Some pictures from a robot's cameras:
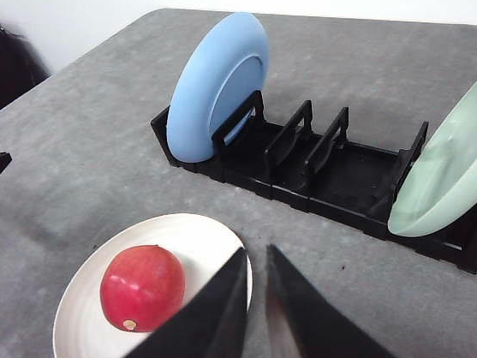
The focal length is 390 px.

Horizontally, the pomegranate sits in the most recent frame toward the left.
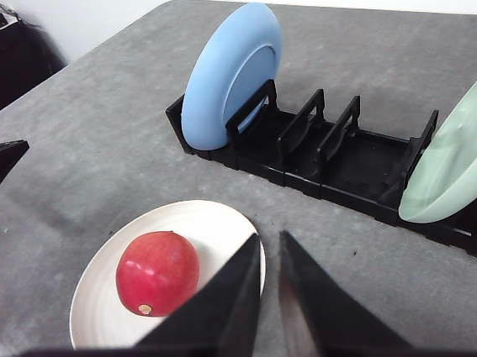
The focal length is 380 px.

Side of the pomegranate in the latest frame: left.
